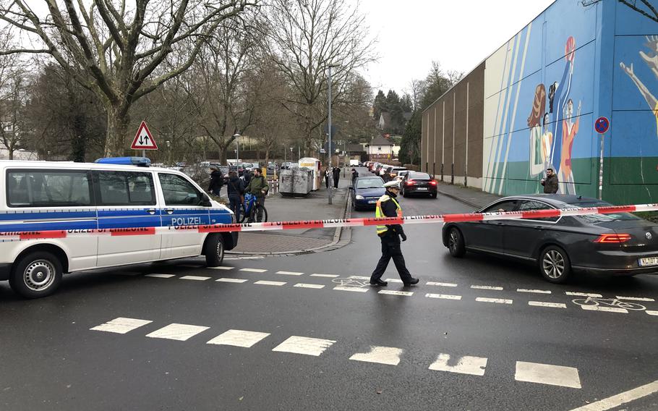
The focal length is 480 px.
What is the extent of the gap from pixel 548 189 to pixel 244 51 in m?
11.4

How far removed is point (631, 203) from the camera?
16016 mm

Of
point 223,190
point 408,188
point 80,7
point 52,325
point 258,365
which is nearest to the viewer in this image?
point 258,365

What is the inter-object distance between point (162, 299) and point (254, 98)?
126 feet

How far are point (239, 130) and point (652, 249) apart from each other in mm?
42471

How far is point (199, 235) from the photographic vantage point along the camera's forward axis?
867cm

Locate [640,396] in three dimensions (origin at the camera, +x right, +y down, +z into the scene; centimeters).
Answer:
(239, 146, 370)

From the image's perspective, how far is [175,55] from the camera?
69.8 feet

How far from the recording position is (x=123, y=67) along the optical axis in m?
16.1

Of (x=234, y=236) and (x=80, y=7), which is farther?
(x=80, y=7)

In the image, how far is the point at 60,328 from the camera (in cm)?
532

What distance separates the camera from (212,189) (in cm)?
1617

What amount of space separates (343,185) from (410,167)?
30877 millimetres

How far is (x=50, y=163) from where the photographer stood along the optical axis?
686 cm

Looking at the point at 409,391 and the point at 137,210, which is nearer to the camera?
the point at 409,391

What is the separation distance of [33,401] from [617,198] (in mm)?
17391

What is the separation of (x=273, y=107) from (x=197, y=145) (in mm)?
12085

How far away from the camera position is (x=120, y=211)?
7469 millimetres

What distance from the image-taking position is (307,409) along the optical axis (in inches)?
137

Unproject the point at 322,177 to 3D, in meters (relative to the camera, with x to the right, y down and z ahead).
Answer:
(-0.53, -2.14, 37.00)

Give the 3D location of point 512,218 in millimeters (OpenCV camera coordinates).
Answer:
(3154, 218, 8297)

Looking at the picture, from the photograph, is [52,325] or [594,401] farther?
[52,325]

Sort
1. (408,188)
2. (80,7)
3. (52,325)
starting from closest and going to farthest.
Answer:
(52,325) → (80,7) → (408,188)
